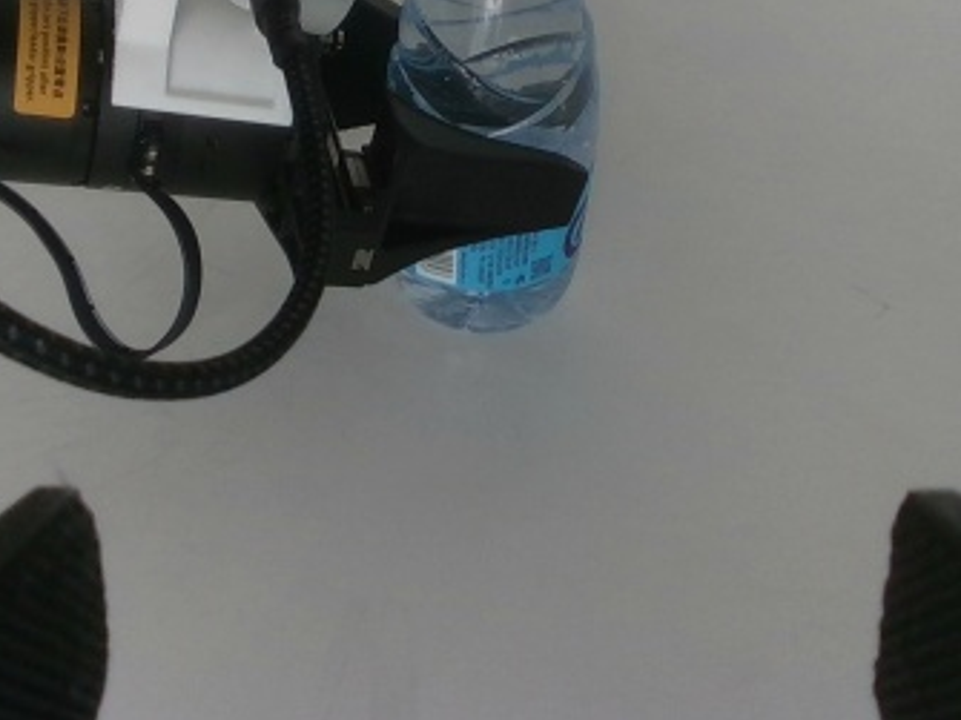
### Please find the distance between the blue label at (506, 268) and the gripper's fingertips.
12.4 in

